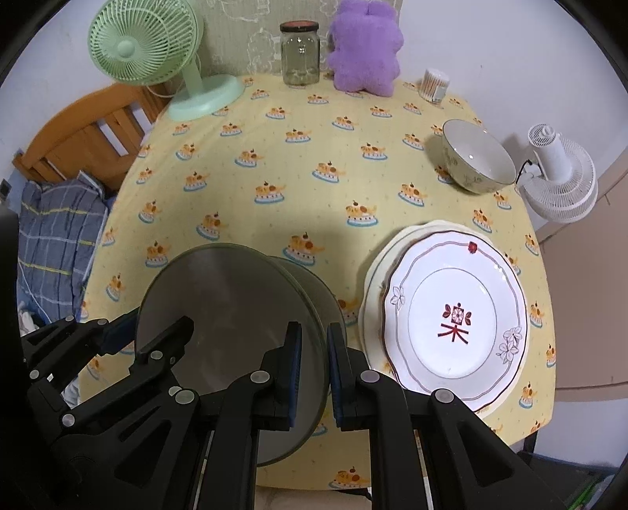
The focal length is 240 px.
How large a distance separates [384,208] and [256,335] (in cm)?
21.6

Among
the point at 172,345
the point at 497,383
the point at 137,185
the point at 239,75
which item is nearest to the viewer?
the point at 172,345

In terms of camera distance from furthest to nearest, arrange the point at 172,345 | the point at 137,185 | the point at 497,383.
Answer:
the point at 137,185 > the point at 497,383 > the point at 172,345

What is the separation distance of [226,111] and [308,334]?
436mm

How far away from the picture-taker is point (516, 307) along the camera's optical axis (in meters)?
0.190

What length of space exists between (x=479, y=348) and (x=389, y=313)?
0.119 m

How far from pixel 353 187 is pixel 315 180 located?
0.163ft

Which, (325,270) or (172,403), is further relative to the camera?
(325,270)

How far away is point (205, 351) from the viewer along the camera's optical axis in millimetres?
152

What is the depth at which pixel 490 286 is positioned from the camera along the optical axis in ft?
0.697

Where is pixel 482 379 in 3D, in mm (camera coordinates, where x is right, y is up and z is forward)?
(167, -109, 176)

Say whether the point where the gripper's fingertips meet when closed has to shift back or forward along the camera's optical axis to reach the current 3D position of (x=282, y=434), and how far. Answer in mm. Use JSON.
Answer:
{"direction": "back", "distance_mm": 28}

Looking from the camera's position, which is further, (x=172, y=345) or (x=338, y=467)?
(x=338, y=467)

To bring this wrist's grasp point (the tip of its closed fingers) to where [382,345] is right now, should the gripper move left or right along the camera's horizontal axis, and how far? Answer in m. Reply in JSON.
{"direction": "right", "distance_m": 0.055}

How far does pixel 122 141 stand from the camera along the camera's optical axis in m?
0.509

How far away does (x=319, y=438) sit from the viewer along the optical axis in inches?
7.66

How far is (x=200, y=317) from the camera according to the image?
0.478 feet

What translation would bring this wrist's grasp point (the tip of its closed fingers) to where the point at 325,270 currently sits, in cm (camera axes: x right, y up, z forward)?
(1.3, 3.5, 12.5)

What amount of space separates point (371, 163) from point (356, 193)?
0.207 ft

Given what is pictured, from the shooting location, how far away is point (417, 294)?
21.7 centimetres

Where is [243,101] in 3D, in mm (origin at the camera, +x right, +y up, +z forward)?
(-131, 320, 368)

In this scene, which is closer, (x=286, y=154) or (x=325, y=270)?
(x=325, y=270)

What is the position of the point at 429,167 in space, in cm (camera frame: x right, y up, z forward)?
(17.4, 15.1, 30.8)

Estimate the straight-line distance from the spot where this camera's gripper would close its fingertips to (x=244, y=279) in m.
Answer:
0.050

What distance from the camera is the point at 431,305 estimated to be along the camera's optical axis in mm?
214

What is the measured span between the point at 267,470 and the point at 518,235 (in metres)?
0.460

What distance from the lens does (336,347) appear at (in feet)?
0.316
